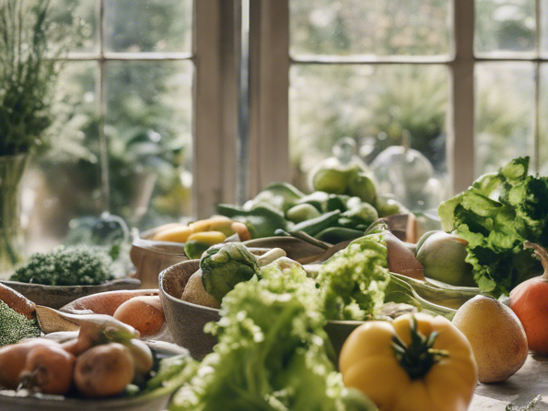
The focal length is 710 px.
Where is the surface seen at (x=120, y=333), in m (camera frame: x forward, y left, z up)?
(0.69, 0.15, -0.12)

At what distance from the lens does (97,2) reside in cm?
202

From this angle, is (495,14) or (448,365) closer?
(448,365)

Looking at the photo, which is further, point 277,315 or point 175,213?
point 175,213

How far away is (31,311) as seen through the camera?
108cm

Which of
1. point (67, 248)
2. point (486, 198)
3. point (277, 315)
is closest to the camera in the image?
point (277, 315)

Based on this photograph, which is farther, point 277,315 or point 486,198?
point 486,198

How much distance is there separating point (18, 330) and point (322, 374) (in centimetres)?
56

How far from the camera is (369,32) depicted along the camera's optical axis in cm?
207

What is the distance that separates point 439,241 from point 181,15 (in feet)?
3.63

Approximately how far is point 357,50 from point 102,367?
1608 mm

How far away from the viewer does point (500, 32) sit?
208 cm

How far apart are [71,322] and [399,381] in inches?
20.9

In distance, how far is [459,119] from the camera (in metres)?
2.08

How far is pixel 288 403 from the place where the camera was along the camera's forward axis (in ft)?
1.82

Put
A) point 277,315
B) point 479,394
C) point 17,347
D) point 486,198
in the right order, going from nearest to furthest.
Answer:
point 277,315 → point 17,347 → point 479,394 → point 486,198

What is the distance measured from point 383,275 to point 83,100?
1.44 m

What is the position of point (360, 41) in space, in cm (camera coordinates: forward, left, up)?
(208, -25, 48)

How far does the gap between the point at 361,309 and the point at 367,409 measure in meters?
0.22

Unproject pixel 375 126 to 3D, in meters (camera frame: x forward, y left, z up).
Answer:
(2.11, -0.30, 0.23)

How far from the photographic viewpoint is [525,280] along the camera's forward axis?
124cm

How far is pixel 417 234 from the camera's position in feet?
5.30

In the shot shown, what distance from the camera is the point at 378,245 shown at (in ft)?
2.80
